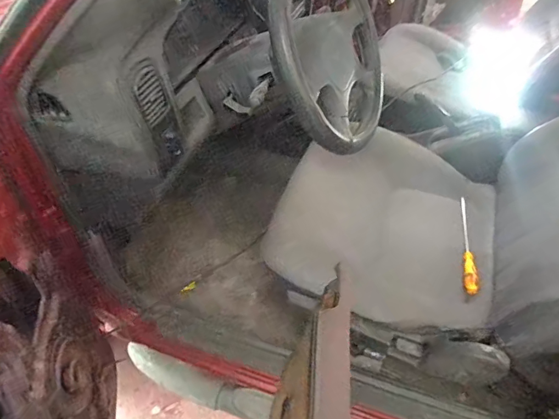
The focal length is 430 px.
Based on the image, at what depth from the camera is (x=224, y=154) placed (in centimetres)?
126.7

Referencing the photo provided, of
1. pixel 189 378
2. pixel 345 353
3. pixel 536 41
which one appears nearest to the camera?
pixel 345 353

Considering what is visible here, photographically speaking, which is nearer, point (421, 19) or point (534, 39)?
point (534, 39)

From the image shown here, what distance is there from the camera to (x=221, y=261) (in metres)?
1.260

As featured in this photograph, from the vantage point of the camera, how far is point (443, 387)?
96.6 centimetres

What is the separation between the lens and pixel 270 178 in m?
1.279

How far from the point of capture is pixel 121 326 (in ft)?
3.674

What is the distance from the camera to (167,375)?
1194mm

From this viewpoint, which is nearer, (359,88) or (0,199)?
(0,199)

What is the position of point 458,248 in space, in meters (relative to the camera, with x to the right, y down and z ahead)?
(0.428, 0.094, 1.029)

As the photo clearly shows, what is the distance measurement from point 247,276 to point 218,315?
13.1cm

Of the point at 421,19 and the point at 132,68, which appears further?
the point at 421,19

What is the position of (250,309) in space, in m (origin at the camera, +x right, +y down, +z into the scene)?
(-0.075, 0.259, 1.115)

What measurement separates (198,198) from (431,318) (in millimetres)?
709

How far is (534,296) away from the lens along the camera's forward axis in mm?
872

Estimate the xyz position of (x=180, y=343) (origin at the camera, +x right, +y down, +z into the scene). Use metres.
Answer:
(-0.248, 0.335, 1.077)

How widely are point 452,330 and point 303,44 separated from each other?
64.4 cm

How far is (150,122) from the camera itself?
27.15 inches

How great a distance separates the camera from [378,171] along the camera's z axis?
1.083 metres

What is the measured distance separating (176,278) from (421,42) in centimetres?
121.2

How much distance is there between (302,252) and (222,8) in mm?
566

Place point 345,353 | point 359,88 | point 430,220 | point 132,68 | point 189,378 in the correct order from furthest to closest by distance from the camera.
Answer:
point 189,378 > point 430,220 > point 359,88 > point 132,68 > point 345,353

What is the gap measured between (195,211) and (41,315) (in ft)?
1.963
